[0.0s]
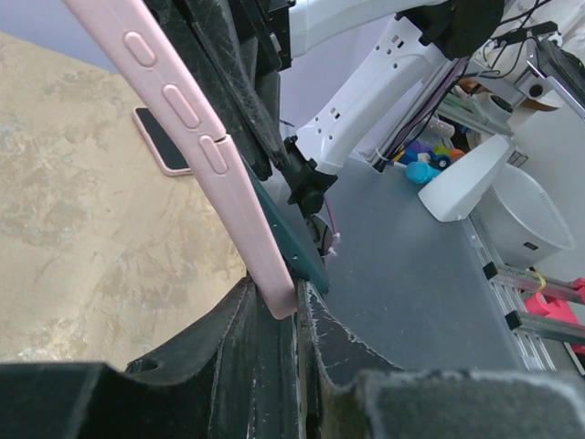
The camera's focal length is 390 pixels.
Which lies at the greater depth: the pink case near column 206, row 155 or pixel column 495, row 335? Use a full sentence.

Out of the pink case near column 206, row 155 and pixel column 495, row 335, the one further from the camera is pixel column 495, row 335.

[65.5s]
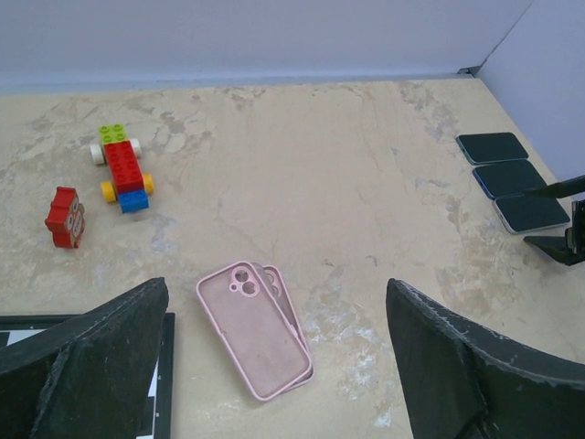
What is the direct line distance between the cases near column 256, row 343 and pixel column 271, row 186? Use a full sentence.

The vector from the cases near column 256, row 343 to pixel column 271, row 186 has a length of 24.2 cm.

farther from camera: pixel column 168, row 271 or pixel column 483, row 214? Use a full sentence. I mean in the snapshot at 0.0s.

Of the pair pixel column 168, row 271 and pixel column 483, row 214, the one farther out is pixel column 483, row 214.

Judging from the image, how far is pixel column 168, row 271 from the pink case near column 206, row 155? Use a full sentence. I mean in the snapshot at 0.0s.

A straight line from pixel column 168, row 271 to the pink case near column 206, row 155 would be 41.5 cm long.

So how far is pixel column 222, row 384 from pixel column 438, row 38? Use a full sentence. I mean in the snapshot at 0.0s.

The distance of pixel column 222, row 384 from pixel column 438, row 38 is about 43.8 cm.

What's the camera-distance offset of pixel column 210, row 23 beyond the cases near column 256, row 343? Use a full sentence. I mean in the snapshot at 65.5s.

The front-to-back separation from the cases near column 256, row 343 back to pixel column 210, row 23 is 16.5 cm.

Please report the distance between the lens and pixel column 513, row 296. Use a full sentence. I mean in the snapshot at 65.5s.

By my estimate, pixel column 513, row 296 is 59.2 cm from the camera.

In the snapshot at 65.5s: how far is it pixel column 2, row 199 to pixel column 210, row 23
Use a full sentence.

A straight line from pixel column 2, row 199 to pixel column 210, row 23 would be 37.8 cm long.

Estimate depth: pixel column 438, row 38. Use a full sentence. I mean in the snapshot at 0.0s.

The camera sees pixel column 438, row 38 at a depth of 41.2 cm.

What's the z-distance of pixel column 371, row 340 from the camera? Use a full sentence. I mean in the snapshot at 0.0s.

The distance between the lens and pixel column 371, row 340 is 55.5 cm.

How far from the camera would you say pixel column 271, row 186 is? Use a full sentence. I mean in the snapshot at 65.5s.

Relative to the camera, pixel column 271, row 186 sits at a depth of 59.0 cm.

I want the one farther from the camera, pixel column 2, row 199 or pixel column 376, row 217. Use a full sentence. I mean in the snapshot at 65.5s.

When pixel column 2, row 199 and pixel column 376, row 217 are compared by camera distance, the farther is pixel column 376, row 217.

